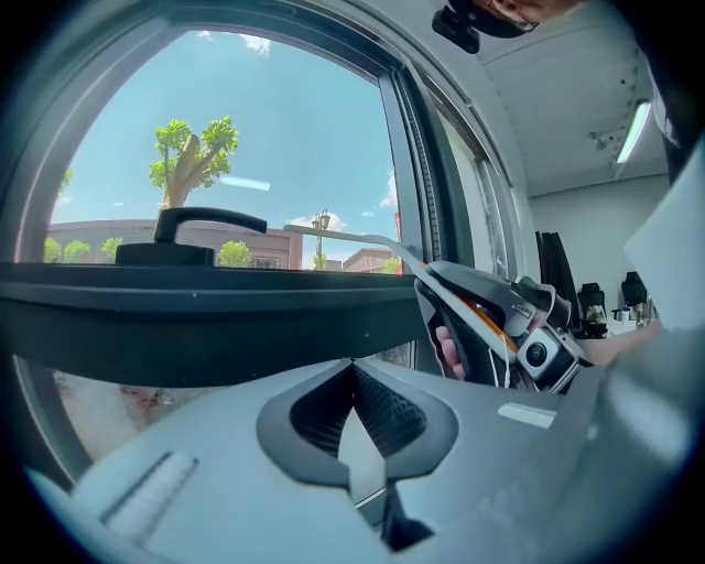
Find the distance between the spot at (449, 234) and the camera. 28.1 cm
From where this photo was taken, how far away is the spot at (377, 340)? 19.1 cm
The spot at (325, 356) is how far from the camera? 15.6 cm
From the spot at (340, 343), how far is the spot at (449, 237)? 26.7 cm
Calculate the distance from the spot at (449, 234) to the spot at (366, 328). 23.9 cm
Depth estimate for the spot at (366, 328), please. 18.2 cm
